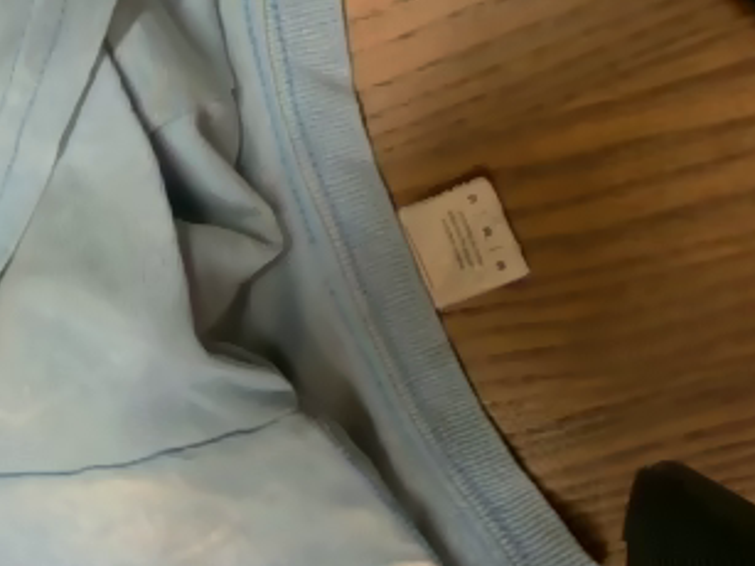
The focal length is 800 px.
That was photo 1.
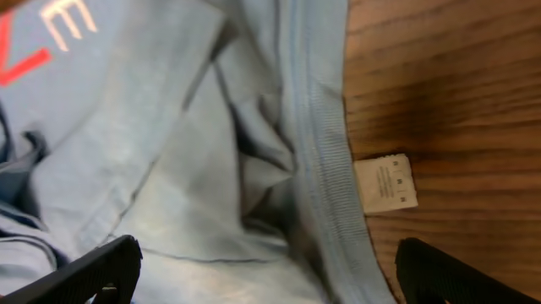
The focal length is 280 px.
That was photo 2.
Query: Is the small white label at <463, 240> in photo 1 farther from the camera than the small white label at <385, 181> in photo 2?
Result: Yes.
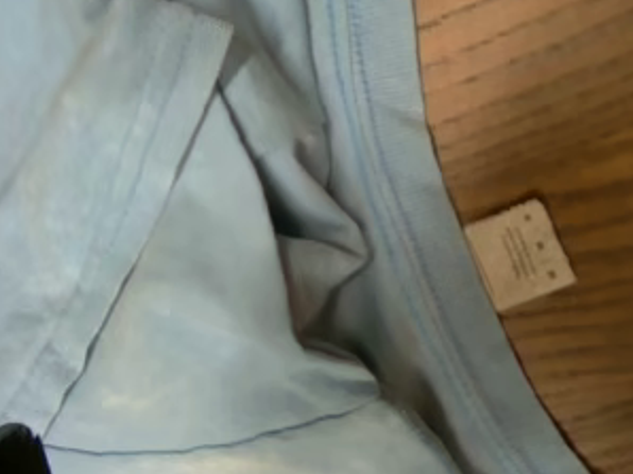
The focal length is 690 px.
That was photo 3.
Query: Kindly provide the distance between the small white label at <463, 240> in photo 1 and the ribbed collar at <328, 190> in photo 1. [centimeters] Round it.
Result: Approximately 4 centimeters.
